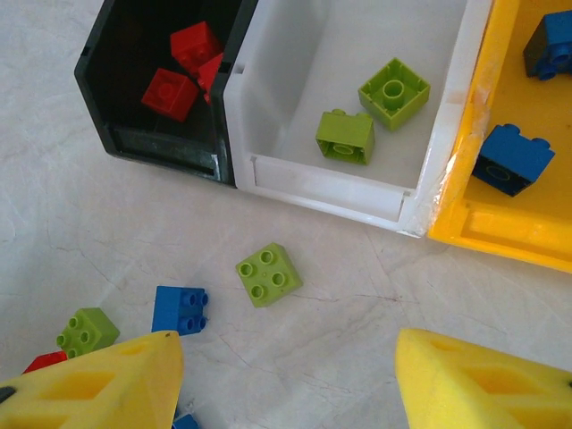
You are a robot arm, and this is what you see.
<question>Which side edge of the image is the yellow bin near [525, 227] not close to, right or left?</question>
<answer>left</answer>
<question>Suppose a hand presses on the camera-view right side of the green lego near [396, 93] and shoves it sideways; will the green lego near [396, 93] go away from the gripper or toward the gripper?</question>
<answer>toward the gripper</answer>
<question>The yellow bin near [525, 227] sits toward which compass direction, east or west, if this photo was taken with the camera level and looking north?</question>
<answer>east</answer>
